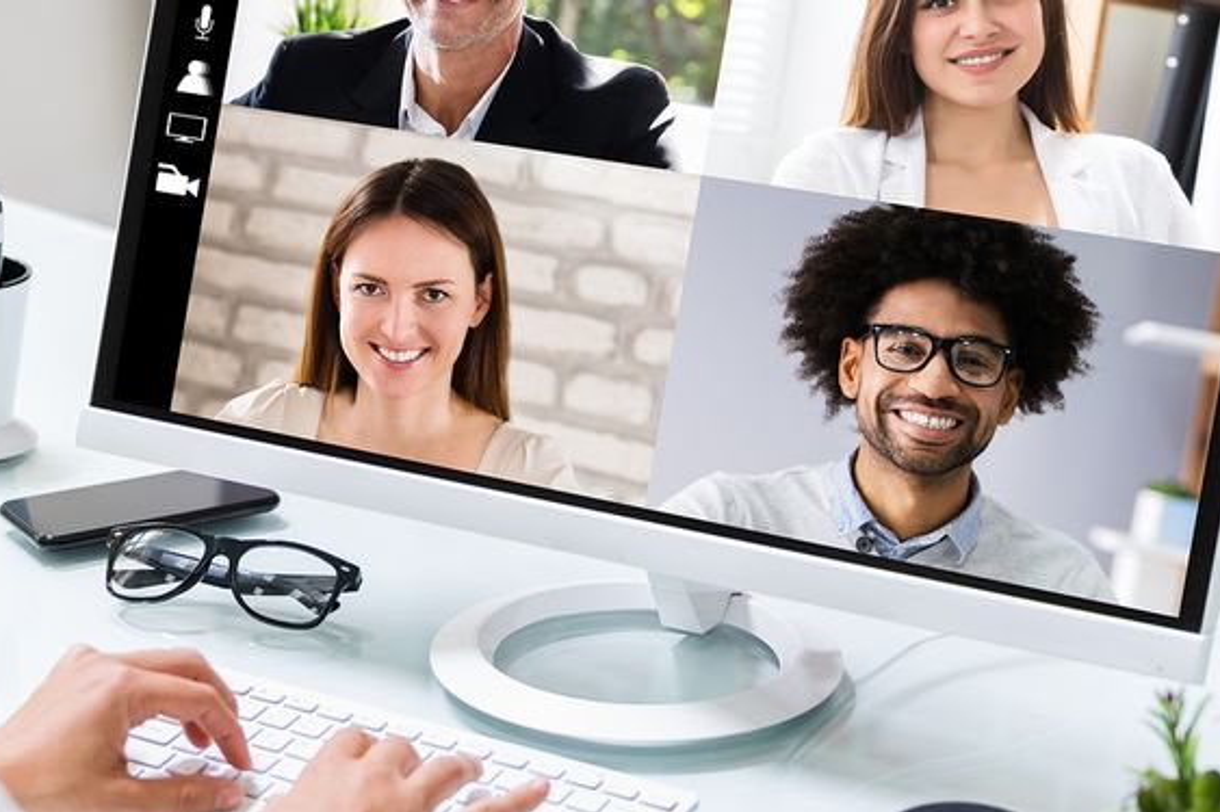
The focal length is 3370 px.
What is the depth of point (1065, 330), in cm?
147.0
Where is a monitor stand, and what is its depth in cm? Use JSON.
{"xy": [638, 722], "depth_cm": 156.4}
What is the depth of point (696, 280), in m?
1.524
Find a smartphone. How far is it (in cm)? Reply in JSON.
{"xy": [131, 505], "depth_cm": 179.6}
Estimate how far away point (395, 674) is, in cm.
164.0
